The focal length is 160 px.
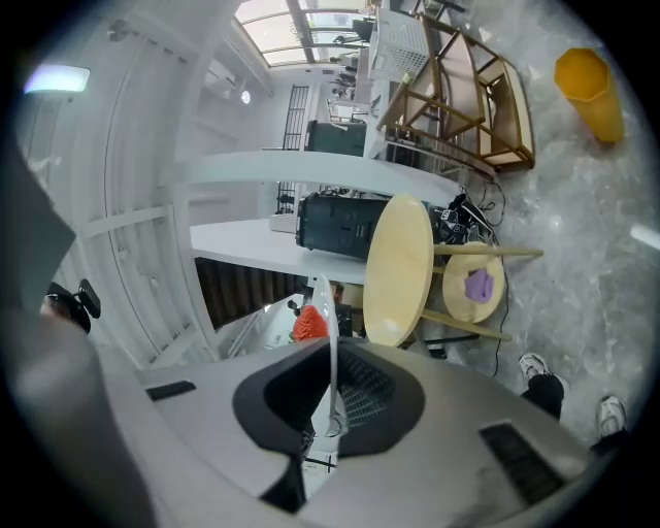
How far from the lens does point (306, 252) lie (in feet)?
5.956

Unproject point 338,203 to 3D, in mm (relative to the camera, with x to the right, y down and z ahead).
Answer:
(64, -521, 1366)

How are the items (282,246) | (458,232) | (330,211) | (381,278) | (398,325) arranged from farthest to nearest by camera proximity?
(282,246)
(330,211)
(458,232)
(381,278)
(398,325)

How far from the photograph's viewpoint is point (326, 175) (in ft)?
3.126

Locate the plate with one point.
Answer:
(322, 300)

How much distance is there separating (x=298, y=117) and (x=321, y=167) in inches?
244.53

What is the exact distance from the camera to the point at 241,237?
6.778 feet

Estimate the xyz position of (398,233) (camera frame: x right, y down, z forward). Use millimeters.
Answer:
(219, -89, 483)

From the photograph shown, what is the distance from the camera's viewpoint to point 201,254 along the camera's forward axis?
148.7 cm

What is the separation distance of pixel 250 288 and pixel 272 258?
4.528 ft

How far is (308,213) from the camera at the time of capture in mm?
1387

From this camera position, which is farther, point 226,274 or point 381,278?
point 226,274

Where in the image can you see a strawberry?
[306, 322]

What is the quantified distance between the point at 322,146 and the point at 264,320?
4.039 meters

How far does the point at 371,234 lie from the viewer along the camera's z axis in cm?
138.9

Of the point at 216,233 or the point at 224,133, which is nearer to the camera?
the point at 216,233

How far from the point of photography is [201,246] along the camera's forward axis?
1.556 meters

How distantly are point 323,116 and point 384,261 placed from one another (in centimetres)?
612.3

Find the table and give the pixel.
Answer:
(401, 271)

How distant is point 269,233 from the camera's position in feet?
7.984
